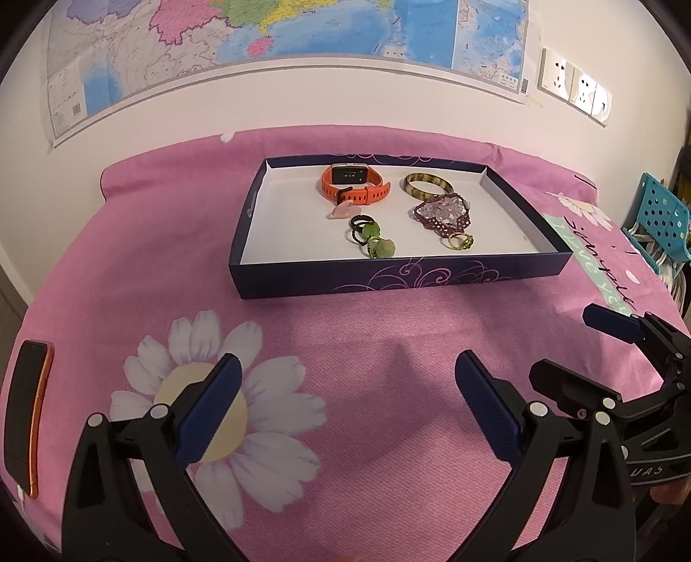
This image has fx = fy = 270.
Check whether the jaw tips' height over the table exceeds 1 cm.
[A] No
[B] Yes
[B]
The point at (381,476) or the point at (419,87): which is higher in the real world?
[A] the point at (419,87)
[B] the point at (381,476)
[A]
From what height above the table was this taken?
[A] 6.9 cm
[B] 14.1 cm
[B]
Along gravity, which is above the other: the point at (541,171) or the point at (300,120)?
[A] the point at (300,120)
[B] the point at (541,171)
[A]
